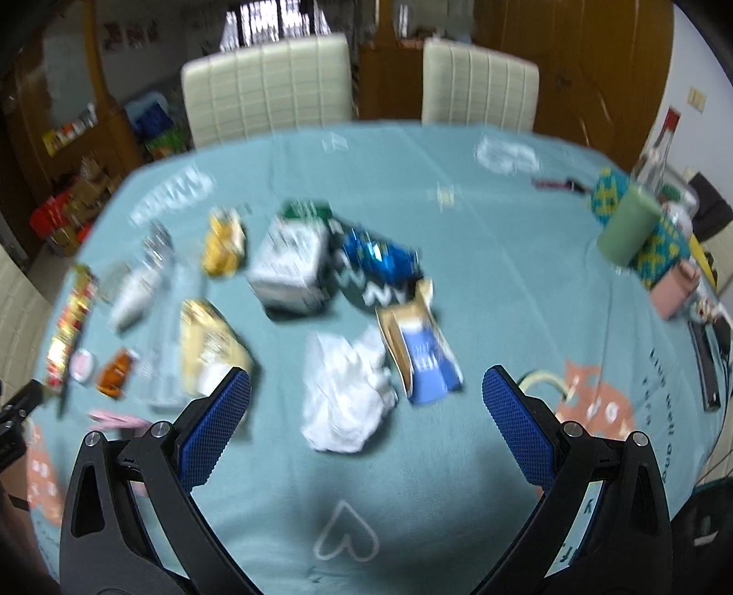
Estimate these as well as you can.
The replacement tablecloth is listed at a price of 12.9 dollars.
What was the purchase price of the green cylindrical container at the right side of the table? The photo cannot show that.
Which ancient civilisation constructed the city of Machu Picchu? The Inca civilisation.
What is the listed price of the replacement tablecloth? The replacement tablecloth is listed at 12.9 dollars.
I want to know how far the spot at <560, 137> is from the camera. Give it in millimetres. Approx. 1088 mm
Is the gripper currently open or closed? It is open.
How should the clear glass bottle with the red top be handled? Grip it gently and keep it upright.
How far would I have to move to get from the yellow packet near <206, 343> to the spot at <312, 87> in a straight line in millimetres? Approx. 600 mm
Where along the depth axis is the spot near <378, 259>, counting from the camera in millimetres? Approx. 237 mm
